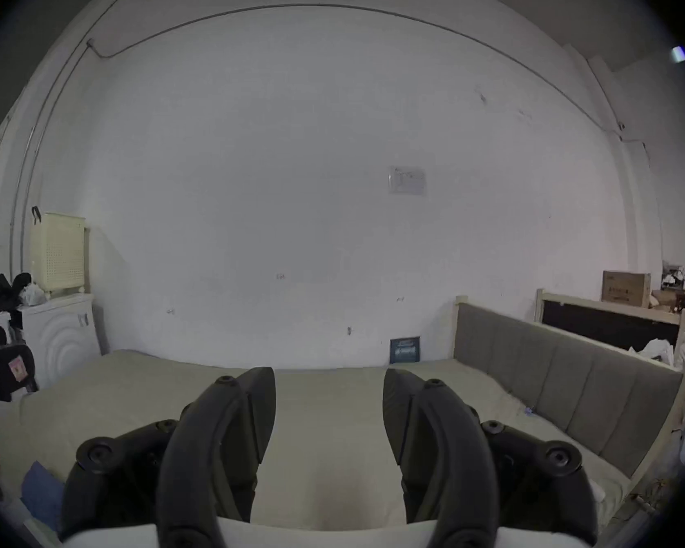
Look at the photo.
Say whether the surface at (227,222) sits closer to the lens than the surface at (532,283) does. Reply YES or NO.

YES

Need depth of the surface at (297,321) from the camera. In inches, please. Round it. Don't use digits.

Forty-four inches

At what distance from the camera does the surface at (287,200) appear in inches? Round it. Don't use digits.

Forty-three inches

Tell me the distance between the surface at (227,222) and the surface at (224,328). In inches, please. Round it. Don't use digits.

Twenty-one inches

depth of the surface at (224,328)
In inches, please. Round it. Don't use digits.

Forty-two inches

